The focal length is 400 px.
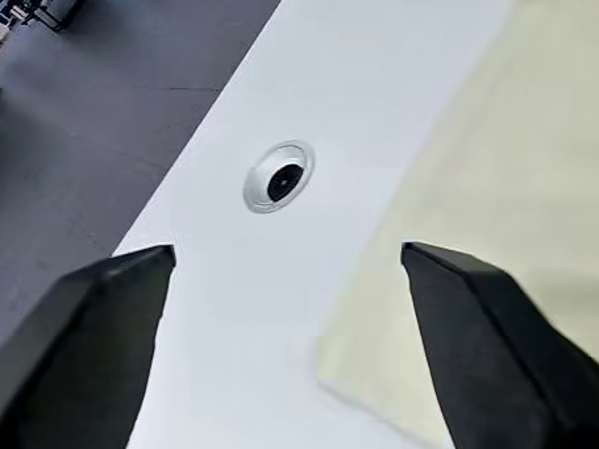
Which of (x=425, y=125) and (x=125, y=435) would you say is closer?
(x=125, y=435)

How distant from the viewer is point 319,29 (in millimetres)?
416

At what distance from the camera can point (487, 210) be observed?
19.6 cm

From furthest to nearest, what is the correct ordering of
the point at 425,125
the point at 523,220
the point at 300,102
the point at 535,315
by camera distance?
the point at 300,102 > the point at 425,125 > the point at 523,220 > the point at 535,315

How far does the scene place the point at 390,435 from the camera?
168mm

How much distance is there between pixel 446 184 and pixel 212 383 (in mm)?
190

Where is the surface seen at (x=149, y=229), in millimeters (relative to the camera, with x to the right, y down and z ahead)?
(-157, 6, 428)

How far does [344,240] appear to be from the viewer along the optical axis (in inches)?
9.76

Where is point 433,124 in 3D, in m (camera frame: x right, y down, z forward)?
(0.085, -0.063, 0.251)

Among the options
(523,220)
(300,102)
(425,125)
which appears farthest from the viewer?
(300,102)

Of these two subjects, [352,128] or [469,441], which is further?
[352,128]

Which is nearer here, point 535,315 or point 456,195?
point 535,315

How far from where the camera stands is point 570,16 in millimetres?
225

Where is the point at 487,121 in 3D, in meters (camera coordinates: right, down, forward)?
(0.107, -0.058, 0.225)

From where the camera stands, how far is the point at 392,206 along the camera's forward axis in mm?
238

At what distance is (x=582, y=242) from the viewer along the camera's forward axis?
161mm

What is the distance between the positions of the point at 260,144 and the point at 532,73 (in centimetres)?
22.6

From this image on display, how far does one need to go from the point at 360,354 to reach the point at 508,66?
0.189 metres

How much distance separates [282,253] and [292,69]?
0.712 ft

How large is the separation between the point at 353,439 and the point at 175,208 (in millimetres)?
301

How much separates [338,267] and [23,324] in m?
0.189

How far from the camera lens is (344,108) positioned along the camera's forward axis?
0.321 meters

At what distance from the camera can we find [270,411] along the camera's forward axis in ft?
0.707
